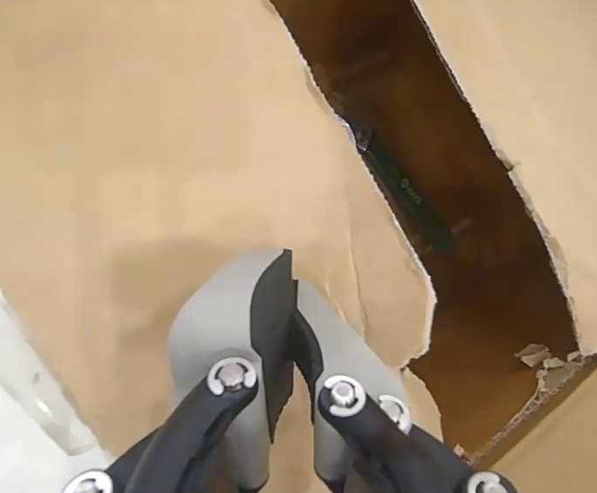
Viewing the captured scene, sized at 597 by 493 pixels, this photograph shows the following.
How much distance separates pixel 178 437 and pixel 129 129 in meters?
0.105

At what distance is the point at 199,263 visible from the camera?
0.139 metres

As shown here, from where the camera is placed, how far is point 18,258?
124mm

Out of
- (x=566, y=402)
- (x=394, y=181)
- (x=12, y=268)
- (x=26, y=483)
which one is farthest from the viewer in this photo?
(x=394, y=181)

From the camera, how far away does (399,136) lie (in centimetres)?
34.2

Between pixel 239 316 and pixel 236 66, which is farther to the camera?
pixel 236 66

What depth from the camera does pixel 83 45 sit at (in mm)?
140

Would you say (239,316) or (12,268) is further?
(12,268)

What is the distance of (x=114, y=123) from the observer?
13.9 cm

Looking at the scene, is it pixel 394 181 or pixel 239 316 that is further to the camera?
pixel 394 181

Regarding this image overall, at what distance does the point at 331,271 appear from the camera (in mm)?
150

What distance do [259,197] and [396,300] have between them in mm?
63

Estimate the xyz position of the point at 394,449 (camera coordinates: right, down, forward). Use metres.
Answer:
(0.017, 0.037, 0.072)

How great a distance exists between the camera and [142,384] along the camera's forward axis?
0.421ft

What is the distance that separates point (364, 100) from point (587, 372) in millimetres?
255

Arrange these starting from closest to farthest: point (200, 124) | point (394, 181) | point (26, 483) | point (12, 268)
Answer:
point (12, 268), point (200, 124), point (26, 483), point (394, 181)

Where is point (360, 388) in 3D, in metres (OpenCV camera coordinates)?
(0.013, 0.030, 0.084)

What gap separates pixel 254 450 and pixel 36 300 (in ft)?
0.279

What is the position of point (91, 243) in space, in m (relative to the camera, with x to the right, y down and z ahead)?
(-0.066, -0.001, 0.131)

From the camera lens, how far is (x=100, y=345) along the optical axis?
126 millimetres

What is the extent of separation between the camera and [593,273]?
0.606 feet

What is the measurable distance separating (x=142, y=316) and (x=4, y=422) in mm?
207

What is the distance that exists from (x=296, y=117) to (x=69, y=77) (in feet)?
0.253
